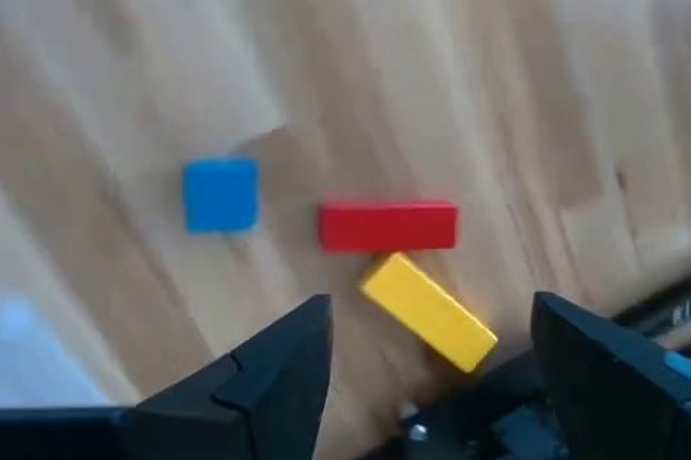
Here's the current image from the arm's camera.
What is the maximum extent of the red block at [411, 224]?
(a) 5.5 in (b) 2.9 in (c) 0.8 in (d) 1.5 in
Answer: (b)
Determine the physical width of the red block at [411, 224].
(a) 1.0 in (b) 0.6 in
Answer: (a)
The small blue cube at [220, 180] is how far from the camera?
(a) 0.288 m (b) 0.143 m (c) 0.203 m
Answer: (c)
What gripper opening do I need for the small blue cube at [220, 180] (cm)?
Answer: 3.2 cm
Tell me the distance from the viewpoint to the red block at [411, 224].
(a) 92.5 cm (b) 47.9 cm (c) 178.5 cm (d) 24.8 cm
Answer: (d)
